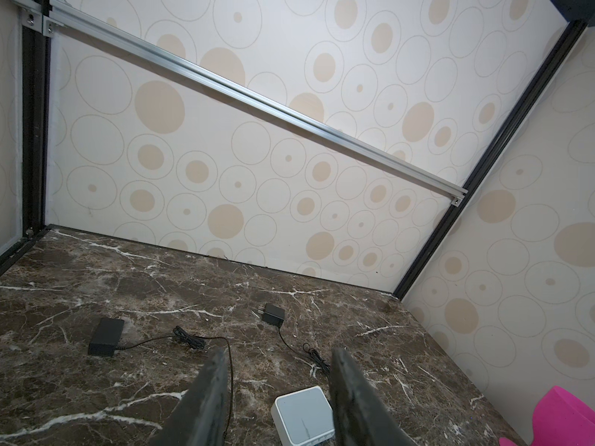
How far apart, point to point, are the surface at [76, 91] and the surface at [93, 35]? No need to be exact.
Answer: ~5 inches
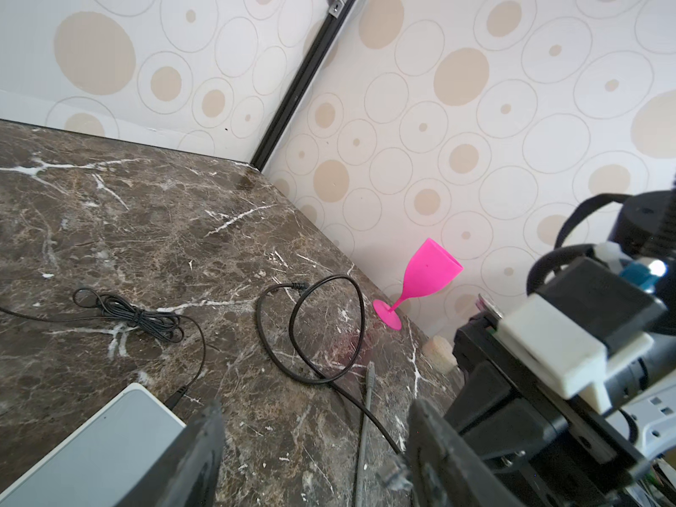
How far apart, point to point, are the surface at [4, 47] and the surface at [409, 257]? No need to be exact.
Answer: ~30 inches
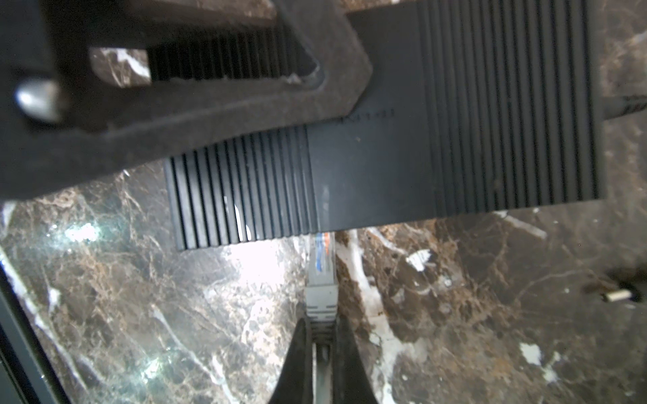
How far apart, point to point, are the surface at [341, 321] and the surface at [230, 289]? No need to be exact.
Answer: ~2 inches
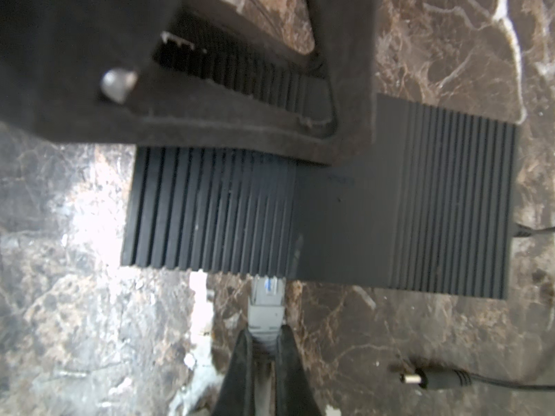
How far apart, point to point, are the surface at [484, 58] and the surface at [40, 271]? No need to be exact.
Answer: ~9 inches
